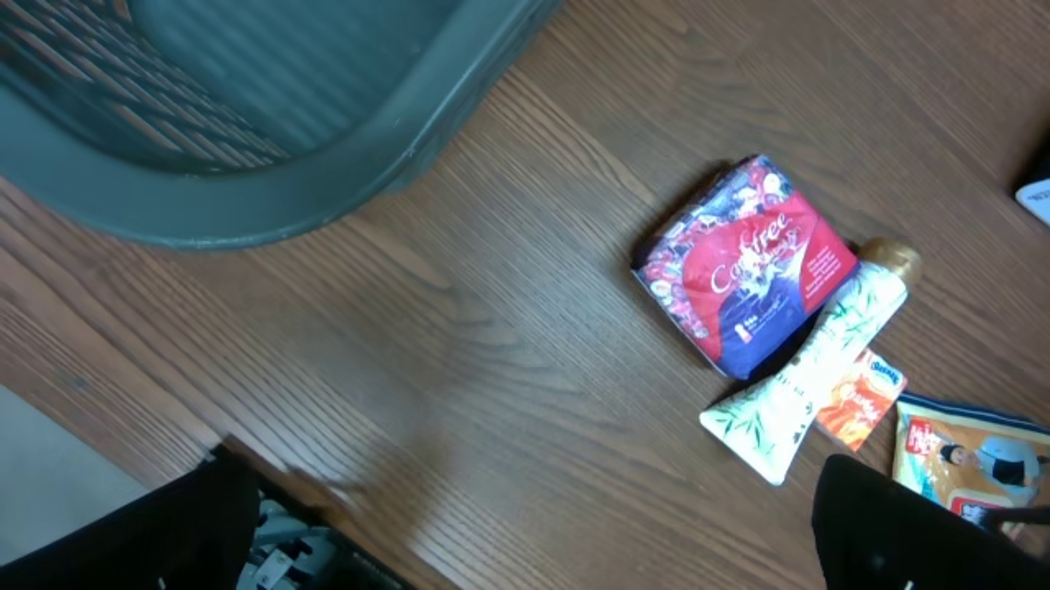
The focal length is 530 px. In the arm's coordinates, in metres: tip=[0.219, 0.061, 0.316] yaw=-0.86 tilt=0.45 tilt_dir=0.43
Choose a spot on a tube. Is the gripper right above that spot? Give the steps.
Tube: at (760, 420)
Going straight down, the gripper lands at: (470, 328)
Gap right in the picture ≈ 0.218 m
Gap up in the picture ≈ -0.065 m
Picture right, in the arm's axes = (cos(yaw), sin(yaw)) = (cos(-0.86), sin(-0.86)) = (0.652, -0.758)
Picture up, in the arm's axes = (-sin(yaw), cos(yaw)) = (0.758, 0.652)
Move = gap right * picture right + gap up * picture up = 0.218 * (0.652, -0.758) + (-0.065) * (0.758, 0.652) = (0.093, -0.208) m
Target = tip + move = (0.219, 0.061) + (0.093, -0.208) = (0.312, -0.147) m
Distance to move = sqrt(0.093^2 + (-0.208)^2) = 0.228 m
Lined up (within 0.02 m)? 0.228 >= 0.02, so no
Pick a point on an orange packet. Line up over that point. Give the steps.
Orange packet: at (870, 387)
Going straight down, the gripper lands at: (470, 328)
Gap right in the picture ≈ 0.320 m
Gap up in the picture ≈ -0.044 m
Picture right, in the arm's axes = (cos(yaw), sin(yaw)) = (cos(-0.86), sin(-0.86)) = (0.652, -0.758)
Picture up, in the arm's axes = (-sin(yaw), cos(yaw)) = (0.758, 0.652)
Move = gap right * picture right + gap up * picture up = 0.320 * (0.652, -0.758) + (-0.044) * (0.758, 0.652) = (0.175, -0.271) m
Target = tip + move = (0.219, 0.061) + (0.175, -0.271) = (0.394, -0.210) m
Distance to move = sqrt(0.175^2 + (-0.271)^2) = 0.323 m
Lined up already (within 0.02 m)? 0.323 >= 0.02, so no
